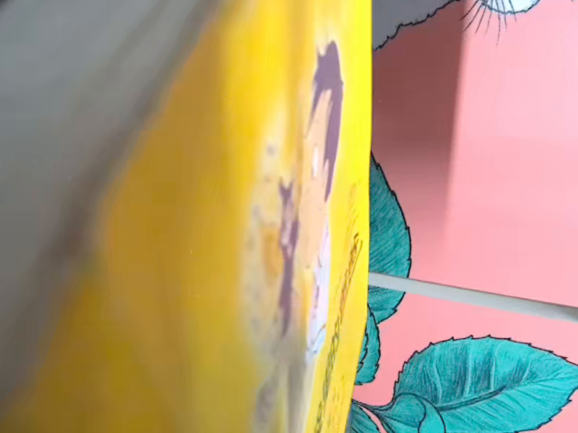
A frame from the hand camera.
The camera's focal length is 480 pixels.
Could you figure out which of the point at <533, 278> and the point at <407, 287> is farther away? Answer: the point at <533, 278>
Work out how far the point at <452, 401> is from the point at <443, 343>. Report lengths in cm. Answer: approximately 8.6 centimetres
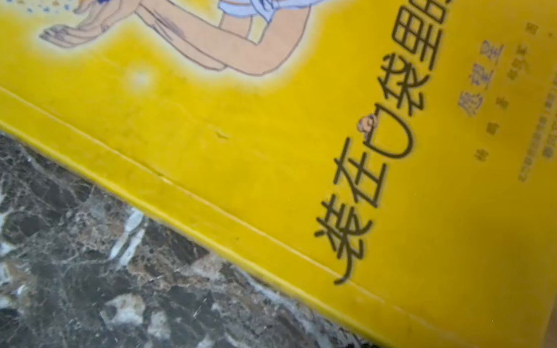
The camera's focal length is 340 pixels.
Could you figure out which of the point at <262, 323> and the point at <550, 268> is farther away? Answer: the point at <262, 323>
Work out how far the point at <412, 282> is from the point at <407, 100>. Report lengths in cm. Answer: approximately 4.8 centimetres
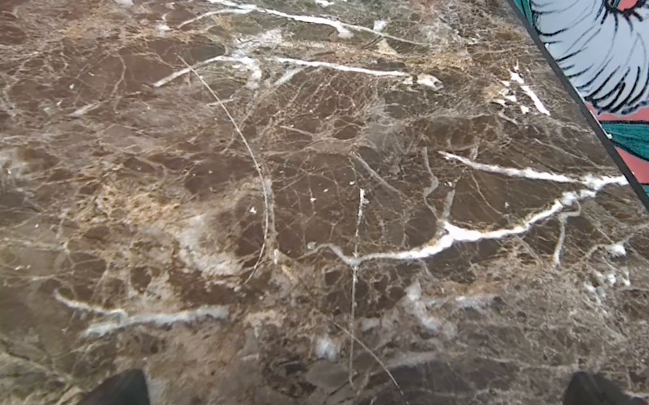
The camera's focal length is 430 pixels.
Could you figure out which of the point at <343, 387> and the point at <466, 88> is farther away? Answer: the point at <466, 88>
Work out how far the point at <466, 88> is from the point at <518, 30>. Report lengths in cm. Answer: approximately 9.6 centimetres
